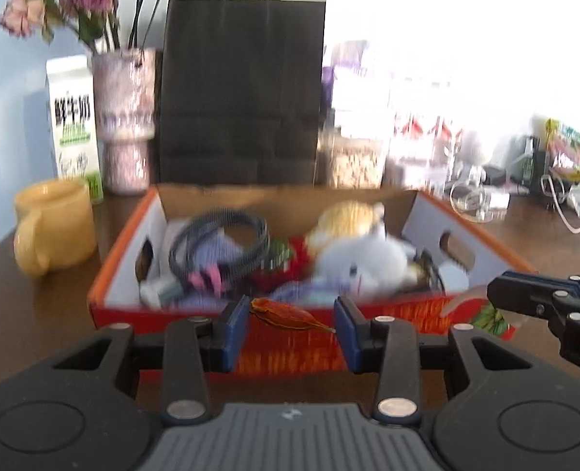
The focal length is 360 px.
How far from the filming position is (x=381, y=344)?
0.320 feet

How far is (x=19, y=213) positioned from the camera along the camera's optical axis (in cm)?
30.5

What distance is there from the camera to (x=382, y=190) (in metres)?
0.43

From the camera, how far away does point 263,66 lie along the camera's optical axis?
512 mm

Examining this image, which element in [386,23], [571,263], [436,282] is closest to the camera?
[436,282]

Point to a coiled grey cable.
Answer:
[218, 241]

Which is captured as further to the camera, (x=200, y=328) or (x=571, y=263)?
(x=571, y=263)

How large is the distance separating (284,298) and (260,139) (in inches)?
14.97

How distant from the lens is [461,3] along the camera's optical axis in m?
0.58

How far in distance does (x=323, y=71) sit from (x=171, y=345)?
0.54 metres

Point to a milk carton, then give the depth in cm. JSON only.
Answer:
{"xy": [73, 125], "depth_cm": 45.4}

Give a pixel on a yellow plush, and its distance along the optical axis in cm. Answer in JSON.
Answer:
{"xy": [349, 216], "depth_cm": 32.7}

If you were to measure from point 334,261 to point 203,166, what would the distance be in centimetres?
36.2

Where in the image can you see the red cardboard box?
[397,314]

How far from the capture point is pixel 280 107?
0.54 meters

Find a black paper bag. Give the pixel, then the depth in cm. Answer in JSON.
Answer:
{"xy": [242, 91], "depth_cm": 52.5}

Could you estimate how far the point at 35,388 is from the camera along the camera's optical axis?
5.6 centimetres

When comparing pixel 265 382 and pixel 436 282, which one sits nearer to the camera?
pixel 265 382

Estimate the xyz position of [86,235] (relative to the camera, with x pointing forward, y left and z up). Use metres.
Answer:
(0.362, 0.229, -0.003)

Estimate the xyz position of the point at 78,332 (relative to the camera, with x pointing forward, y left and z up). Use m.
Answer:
(0.260, 0.178, -0.084)

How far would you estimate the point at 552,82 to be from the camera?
677mm

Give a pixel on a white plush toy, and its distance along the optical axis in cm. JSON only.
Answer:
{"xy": [363, 262], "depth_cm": 25.6}

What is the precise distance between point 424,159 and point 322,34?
1.046 feet
